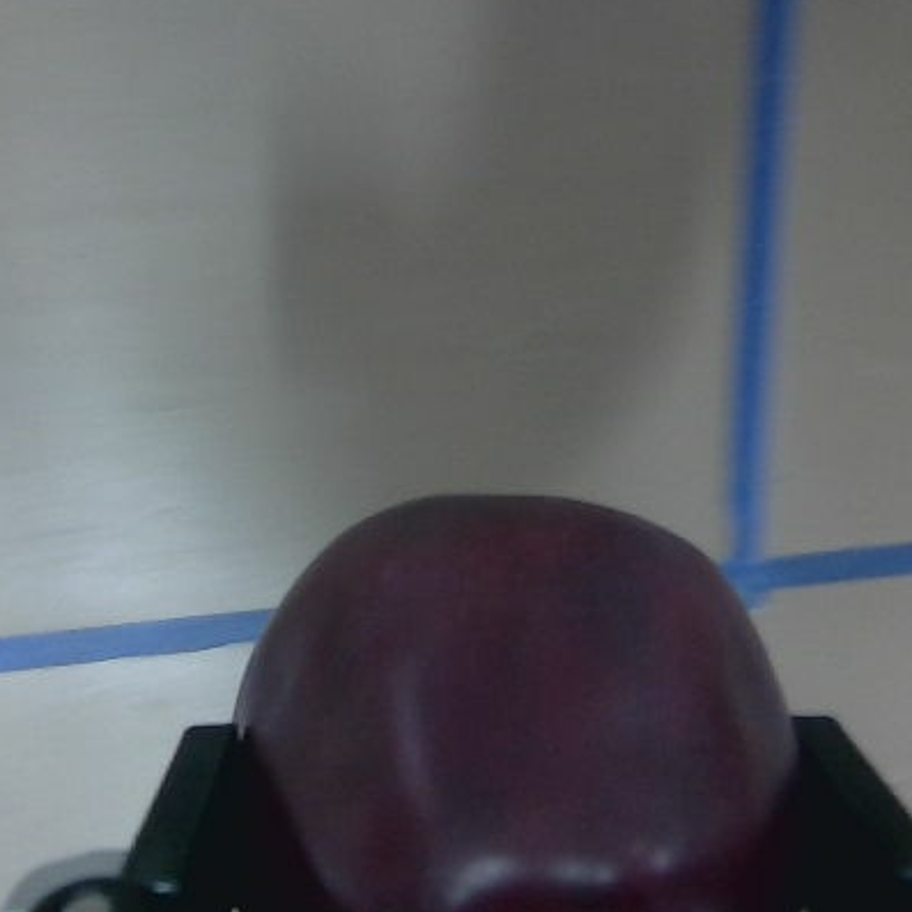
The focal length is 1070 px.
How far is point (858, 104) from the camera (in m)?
0.259
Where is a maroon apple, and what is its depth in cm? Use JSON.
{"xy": [511, 706], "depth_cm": 13.6}
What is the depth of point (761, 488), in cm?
28.6
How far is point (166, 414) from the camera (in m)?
0.265
